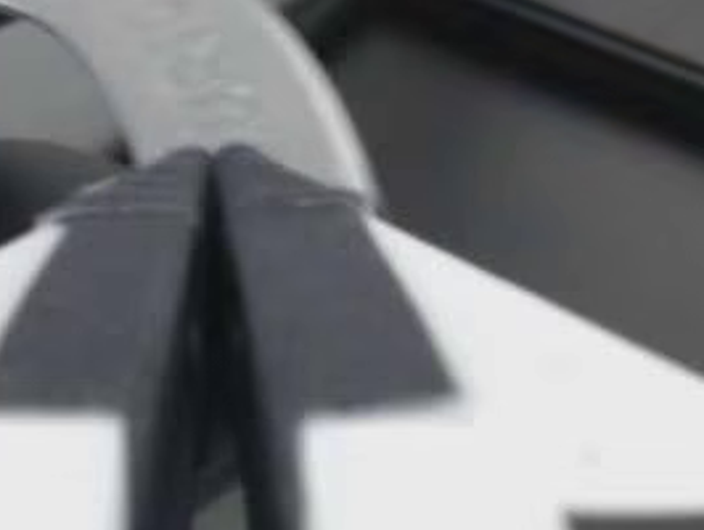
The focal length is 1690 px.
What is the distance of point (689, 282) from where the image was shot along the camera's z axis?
589mm

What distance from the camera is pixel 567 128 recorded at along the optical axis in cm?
64.4

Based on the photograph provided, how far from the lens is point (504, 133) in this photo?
637 mm

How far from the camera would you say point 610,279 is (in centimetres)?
58.6

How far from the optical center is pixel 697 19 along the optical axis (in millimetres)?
704

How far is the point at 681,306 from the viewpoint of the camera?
579mm

